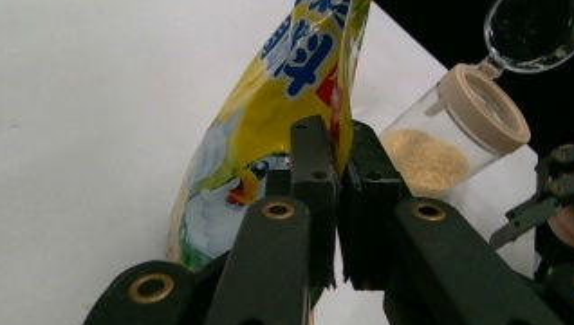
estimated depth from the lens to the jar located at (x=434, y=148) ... 31.2 cm
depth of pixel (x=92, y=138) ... 21.2 cm
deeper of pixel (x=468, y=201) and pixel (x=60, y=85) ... pixel (x=468, y=201)
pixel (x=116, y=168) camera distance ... 20.9 cm
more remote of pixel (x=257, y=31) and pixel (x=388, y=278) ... pixel (x=257, y=31)
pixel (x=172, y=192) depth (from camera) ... 21.9 cm
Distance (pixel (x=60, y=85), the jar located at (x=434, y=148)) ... 26.5 cm
